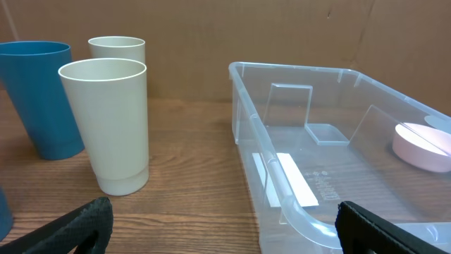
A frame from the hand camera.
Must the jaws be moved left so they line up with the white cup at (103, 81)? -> yes
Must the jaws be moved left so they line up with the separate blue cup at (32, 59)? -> yes
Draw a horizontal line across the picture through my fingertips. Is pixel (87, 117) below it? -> no
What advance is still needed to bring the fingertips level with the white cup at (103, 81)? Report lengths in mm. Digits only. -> 149
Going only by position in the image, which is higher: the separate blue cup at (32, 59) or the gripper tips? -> the separate blue cup at (32, 59)
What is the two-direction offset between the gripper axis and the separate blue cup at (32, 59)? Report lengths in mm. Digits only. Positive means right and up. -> [-239, 25]
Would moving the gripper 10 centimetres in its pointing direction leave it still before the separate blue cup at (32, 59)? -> yes
